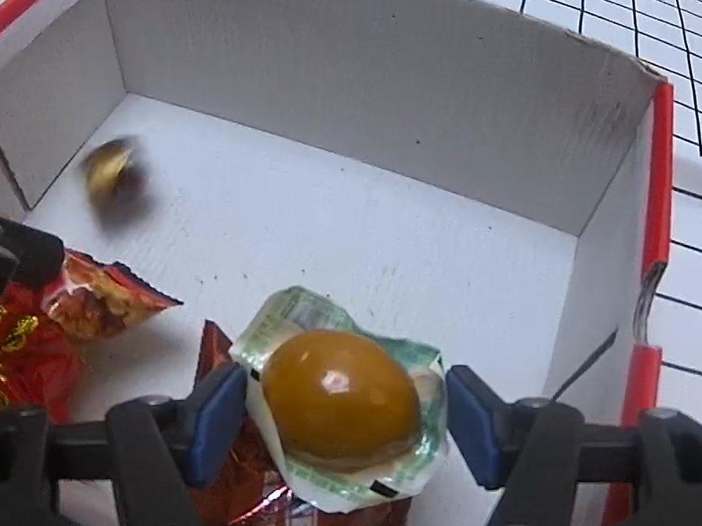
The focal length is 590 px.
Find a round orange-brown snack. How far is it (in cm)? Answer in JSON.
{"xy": [341, 404], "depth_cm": 12.9}
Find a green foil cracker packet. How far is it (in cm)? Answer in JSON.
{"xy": [298, 308], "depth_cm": 15.3}
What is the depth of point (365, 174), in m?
0.299
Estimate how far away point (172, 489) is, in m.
0.068
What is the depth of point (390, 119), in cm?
27.4
